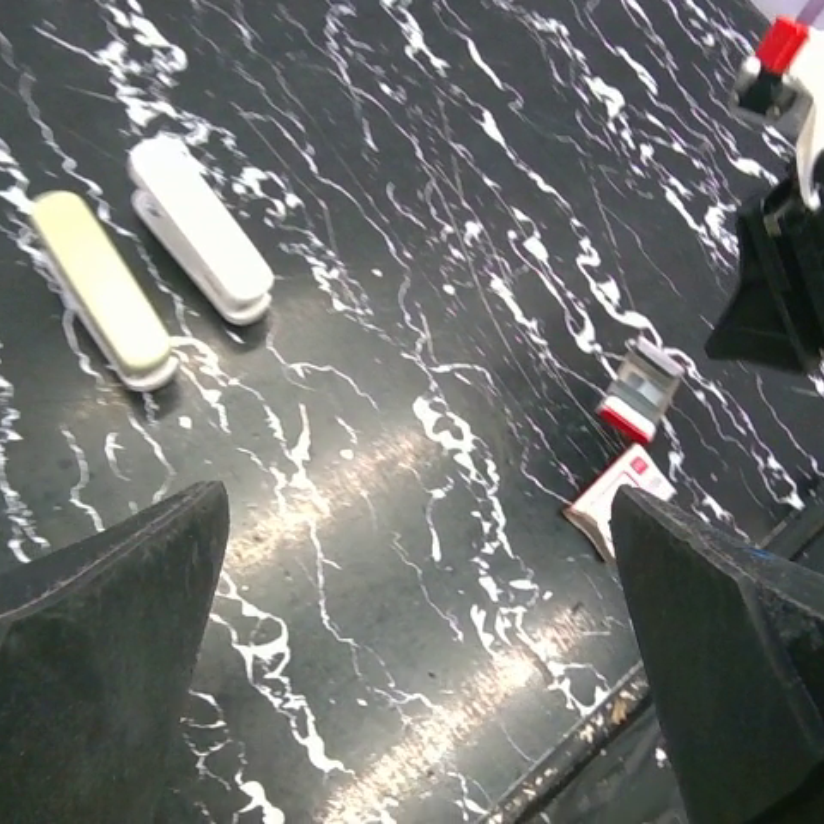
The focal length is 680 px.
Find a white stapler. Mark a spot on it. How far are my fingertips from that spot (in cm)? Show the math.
Where the fingertips would meet: pixel (418, 499), depth ≈ 14.9 cm
White stapler: pixel (174, 201), depth ≈ 36.4 cm
Ahead = object depth - fingertip depth = 36.4 - 14.9 = 21.5 cm
Right of the fingertips ≈ -13.6 cm
Down from the fingertips ≈ -13.6 cm
Straight-line distance = √(ahead² + right² + down²) = √(21.5² + (-13.6)² + (-13.6)²) = 28.8 cm
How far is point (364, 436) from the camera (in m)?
0.40
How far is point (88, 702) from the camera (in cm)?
8.7
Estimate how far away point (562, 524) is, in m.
0.41
